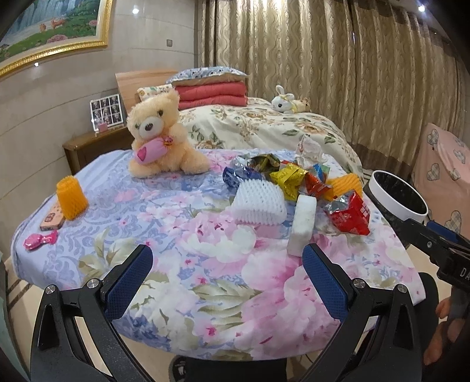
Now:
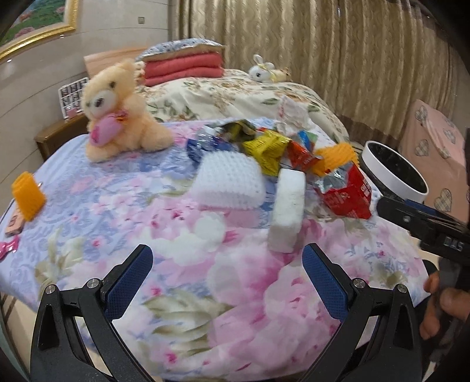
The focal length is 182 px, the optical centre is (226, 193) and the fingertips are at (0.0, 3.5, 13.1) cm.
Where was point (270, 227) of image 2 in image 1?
[289, 237]
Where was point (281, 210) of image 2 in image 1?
[298, 223]
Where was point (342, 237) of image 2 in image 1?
[344, 248]
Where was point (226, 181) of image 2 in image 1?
[258, 202]
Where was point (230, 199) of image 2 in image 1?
[260, 216]
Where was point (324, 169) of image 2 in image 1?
[333, 196]
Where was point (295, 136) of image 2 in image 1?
[311, 169]
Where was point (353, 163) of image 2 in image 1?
[354, 191]
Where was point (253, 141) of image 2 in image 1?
[277, 172]
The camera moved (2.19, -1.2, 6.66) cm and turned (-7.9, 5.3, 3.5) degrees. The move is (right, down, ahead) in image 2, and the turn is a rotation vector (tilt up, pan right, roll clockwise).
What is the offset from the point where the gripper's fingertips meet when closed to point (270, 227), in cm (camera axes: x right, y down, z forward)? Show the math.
In image 1: (289, 237)
Lens distortion: too large to triangulate
Depth by eye ≈ 15.1 cm
Right of the camera = (x − centre x) × depth ÷ focal length = (270 − 226) × 15.1 ÷ 182 = 3.7 cm
Down from the camera = (y − centre y) × depth ÷ focal length = (227 − 193) × 15.1 ÷ 182 = 2.8 cm
Offset = (right, down, depth) − fingertips = (3.7, 2.8, 15.1) − (0.0, 3.5, 13.1) = (3.7, -0.7, 2.0) cm
Between the fingers? no
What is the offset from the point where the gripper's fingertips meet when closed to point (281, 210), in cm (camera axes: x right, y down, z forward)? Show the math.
In image 1: (298, 223)
Lens distortion: too large to triangulate
Depth by eye ≈ 15.1 cm
Right of the camera ≈ 4.8 cm
Down from the camera ≈ 1.5 cm
Offset = (right, down, depth) − fingertips = (4.8, 1.5, 15.1) − (0.0, 3.5, 13.1) = (4.8, -2.0, 2.0) cm
Between the fingers? no
